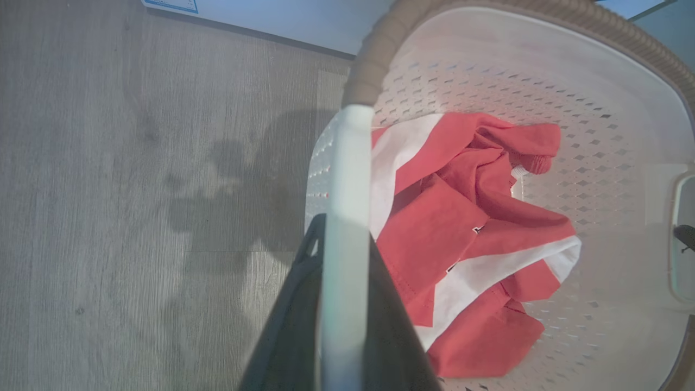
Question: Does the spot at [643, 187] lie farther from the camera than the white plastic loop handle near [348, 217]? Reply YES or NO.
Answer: YES

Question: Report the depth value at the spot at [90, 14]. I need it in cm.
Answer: 35.3 centimetres

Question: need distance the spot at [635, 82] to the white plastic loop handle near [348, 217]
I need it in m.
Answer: 0.209 metres

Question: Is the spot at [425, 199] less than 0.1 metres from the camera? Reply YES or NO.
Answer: NO

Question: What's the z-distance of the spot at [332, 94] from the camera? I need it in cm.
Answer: 46.1 centimetres

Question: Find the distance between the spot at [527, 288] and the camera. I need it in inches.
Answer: 7.6 inches

